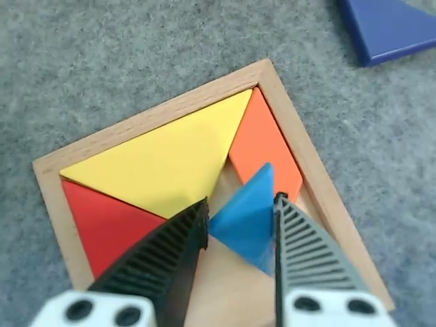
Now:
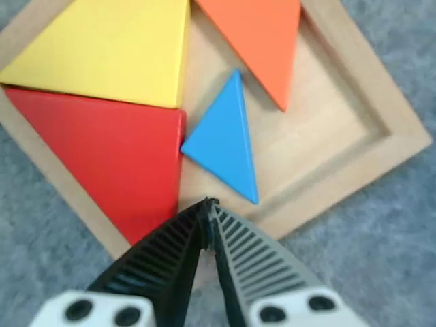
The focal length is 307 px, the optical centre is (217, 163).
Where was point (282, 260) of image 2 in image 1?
on the gripper
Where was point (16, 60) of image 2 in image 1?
[81, 162]
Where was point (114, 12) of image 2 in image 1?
[170, 150]
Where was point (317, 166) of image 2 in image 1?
hidden
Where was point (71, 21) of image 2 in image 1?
[136, 147]
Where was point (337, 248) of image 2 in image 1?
out of view
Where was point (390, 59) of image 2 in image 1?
[366, 233]
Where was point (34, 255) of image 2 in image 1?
out of view
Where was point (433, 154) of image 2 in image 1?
[395, 317]
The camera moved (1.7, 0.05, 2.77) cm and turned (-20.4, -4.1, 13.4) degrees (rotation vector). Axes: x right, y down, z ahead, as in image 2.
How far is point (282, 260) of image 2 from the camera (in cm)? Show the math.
Match in image 1: it moves with the camera, so can't triangulate
Depth: about 9.0 cm
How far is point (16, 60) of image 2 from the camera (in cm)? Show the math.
Match in image 1: (81, 162)
Lens distortion: small
Corrected for the turn = (81, 162) rotated by (20.4, 4.1, -13.4) degrees = (91, 81)
Parallax in x = 91 - 16 = 75 px
Pixels from centre = 91 - 217 = -126 px
Depth = (focal length * move right - pixels from centre * move ahead) / parallax = (307 * 1.7 - (-126) * 2.77) / 75 = (521.9 - (-349.02)) / 75 = 870.92 / 75 = 11.6 cm
